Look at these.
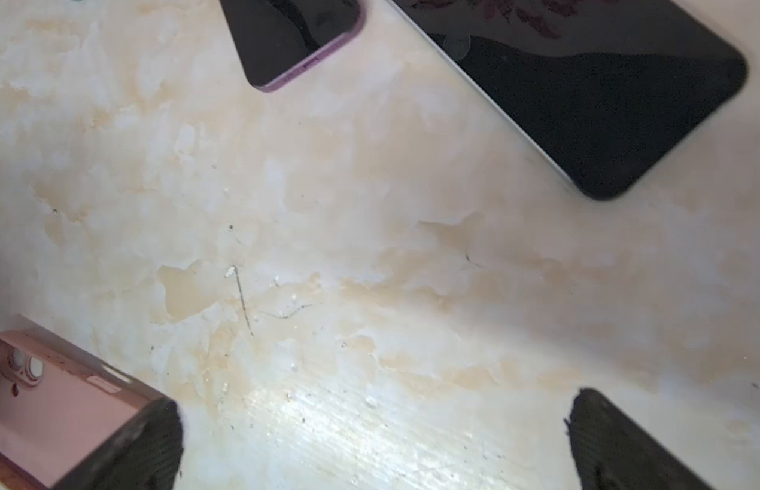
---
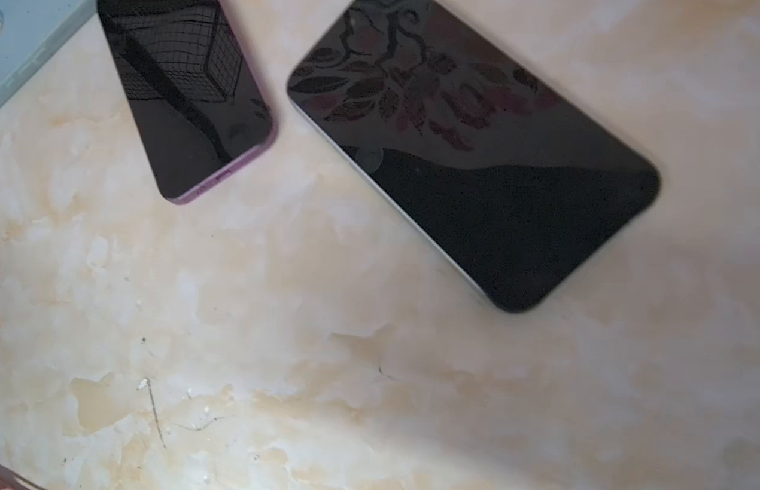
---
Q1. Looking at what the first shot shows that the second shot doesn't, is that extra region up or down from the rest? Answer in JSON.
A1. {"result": "down"}

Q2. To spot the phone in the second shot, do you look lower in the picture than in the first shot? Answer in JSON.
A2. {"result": "yes"}

